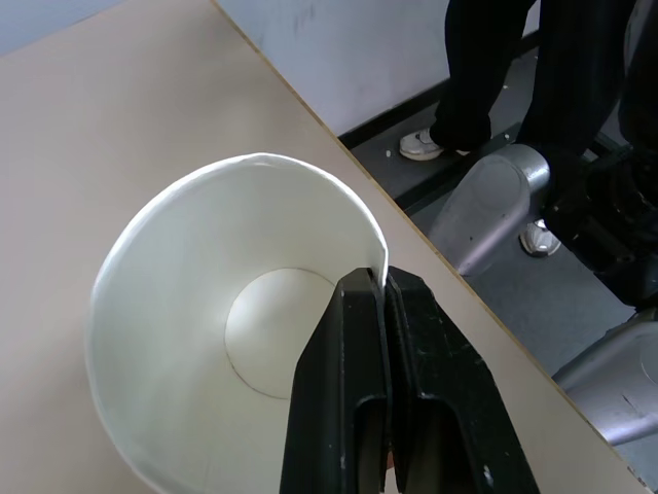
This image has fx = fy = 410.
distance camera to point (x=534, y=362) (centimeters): 25.2
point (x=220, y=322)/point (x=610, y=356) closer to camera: point (x=220, y=322)
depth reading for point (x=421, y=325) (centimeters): 6.9
